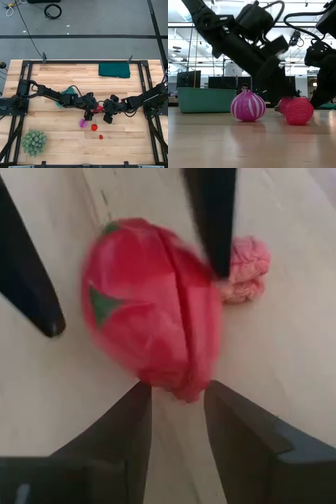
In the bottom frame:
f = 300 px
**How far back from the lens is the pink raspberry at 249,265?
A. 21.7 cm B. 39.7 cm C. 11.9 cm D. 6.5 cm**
C

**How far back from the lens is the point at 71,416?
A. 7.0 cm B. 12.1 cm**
B

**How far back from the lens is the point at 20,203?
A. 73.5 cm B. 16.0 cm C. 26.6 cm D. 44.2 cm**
B

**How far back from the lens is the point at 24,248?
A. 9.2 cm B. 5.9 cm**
A

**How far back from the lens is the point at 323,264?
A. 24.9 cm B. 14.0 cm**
B

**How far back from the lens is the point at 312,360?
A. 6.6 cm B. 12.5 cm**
B

